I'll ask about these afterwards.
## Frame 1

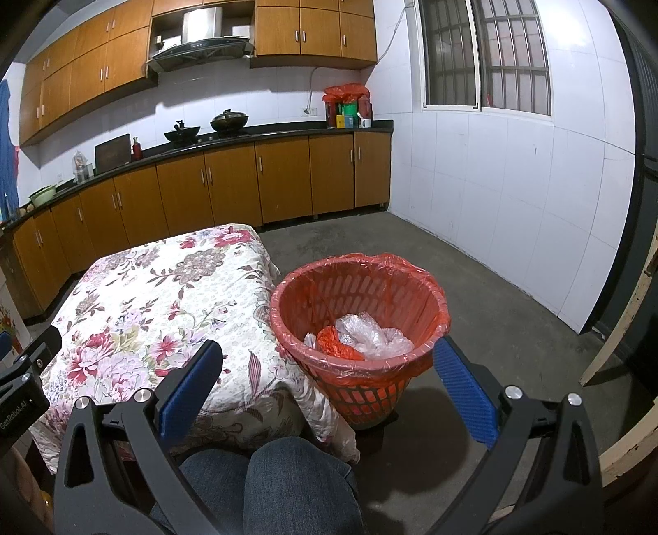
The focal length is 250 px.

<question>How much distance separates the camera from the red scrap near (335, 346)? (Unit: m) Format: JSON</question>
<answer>{"value_m": 0.41}</answer>
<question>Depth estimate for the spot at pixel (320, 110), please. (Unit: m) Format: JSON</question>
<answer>{"value_m": 2.12}</answer>
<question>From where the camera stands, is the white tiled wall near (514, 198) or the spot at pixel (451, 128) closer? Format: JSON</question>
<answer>{"value": "white tiled wall near (514, 198)"}</answer>
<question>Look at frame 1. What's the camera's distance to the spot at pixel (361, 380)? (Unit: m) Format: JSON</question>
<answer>{"value_m": 0.26}</answer>
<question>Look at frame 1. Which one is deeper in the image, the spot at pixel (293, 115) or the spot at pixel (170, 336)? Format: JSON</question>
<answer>{"value": "spot at pixel (293, 115)"}</answer>
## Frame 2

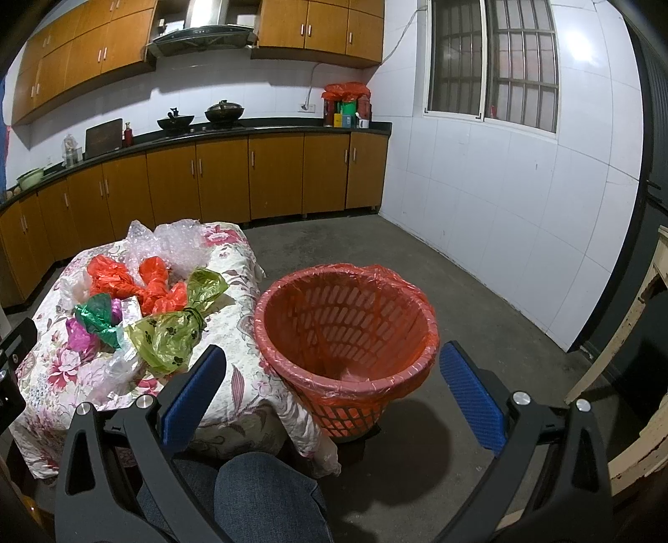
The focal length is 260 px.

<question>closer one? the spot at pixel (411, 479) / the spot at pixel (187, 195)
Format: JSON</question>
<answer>{"value": "spot at pixel (411, 479)"}</answer>
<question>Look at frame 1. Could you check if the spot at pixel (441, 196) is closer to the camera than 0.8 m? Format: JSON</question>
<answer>{"value": false}</answer>
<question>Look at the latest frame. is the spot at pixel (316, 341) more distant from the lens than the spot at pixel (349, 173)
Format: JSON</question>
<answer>{"value": false}</answer>
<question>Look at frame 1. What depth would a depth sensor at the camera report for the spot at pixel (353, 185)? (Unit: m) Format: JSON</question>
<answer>{"value_m": 2.04}</answer>
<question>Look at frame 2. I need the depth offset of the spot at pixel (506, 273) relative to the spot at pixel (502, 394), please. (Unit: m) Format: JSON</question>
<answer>{"value_m": 1.14}</answer>
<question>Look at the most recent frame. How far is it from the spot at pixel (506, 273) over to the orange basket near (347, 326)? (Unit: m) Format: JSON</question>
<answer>{"value_m": 1.17}</answer>
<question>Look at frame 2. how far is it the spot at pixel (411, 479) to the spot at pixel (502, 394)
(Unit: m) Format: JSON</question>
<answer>{"value_m": 0.70}</answer>
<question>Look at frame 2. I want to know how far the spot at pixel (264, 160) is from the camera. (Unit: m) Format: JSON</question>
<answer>{"value_m": 1.66}</answer>
